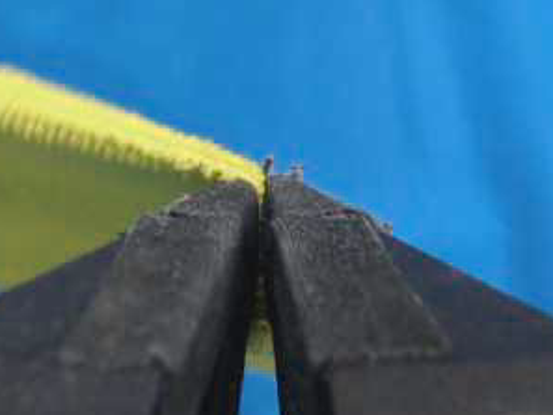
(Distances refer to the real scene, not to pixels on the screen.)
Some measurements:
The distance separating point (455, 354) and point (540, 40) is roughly 9.8in.
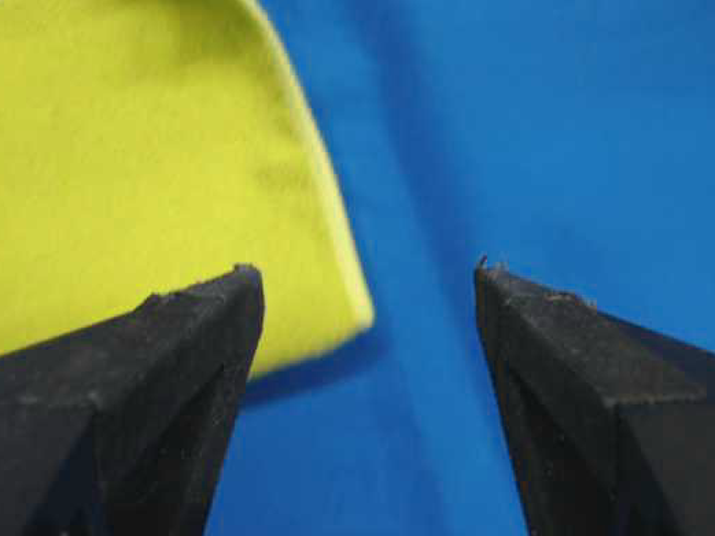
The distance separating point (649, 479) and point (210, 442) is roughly 2.7in.
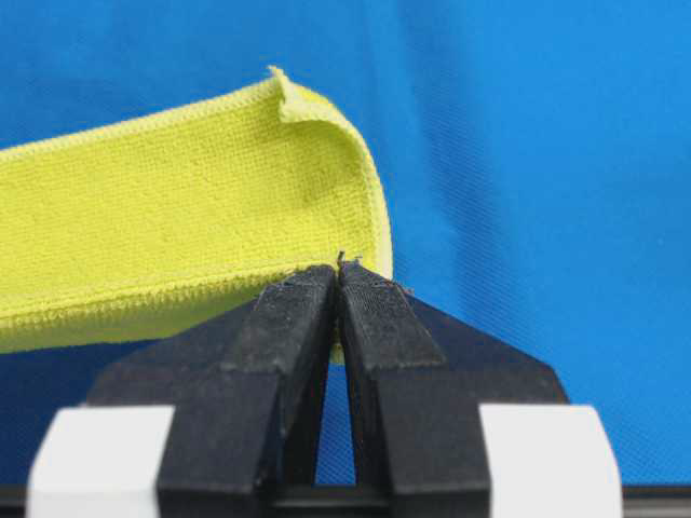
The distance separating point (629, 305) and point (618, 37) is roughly 3.4in.
